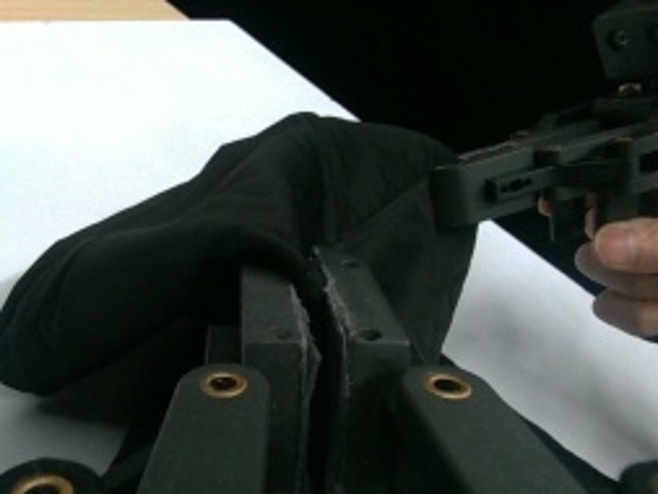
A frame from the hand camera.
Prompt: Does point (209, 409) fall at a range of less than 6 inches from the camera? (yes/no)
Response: Yes

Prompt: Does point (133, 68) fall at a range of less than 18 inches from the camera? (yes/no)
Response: Yes

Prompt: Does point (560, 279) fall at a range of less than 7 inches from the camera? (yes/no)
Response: No

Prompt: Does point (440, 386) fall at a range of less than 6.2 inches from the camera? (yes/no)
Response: Yes

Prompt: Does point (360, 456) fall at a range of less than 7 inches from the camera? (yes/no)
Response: Yes

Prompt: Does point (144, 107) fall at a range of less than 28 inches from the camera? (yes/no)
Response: Yes

